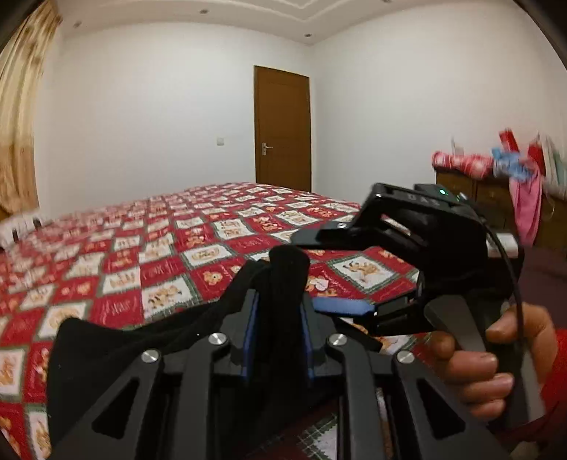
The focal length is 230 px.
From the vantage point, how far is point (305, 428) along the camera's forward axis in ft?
0.376

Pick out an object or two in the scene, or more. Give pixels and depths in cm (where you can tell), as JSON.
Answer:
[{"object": "black pants", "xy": [145, 341]}, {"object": "bed", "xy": [174, 246], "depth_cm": 44.9}]

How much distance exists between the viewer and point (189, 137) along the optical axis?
83.42 inches

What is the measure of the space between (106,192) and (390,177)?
2890 mm

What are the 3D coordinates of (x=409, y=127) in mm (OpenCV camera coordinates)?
(1239, -1021, 1791)

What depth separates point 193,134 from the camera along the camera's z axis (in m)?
2.132

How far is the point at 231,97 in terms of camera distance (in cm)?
225.9

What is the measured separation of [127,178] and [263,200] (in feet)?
5.870

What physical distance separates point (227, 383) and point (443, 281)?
14.5cm

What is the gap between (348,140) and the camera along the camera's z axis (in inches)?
97.83

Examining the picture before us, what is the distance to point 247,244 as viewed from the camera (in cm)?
43.4

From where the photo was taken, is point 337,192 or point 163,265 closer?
point 163,265

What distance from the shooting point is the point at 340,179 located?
2.708 meters

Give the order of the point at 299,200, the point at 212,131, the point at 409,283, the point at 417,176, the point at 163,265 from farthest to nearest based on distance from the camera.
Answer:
1. the point at 212,131
2. the point at 417,176
3. the point at 299,200
4. the point at 163,265
5. the point at 409,283

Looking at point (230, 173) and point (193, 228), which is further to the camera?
point (230, 173)

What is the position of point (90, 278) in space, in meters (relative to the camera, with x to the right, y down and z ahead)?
(-0.356, 0.086, 0.293)

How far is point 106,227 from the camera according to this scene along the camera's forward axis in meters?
0.617

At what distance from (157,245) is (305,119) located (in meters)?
2.942
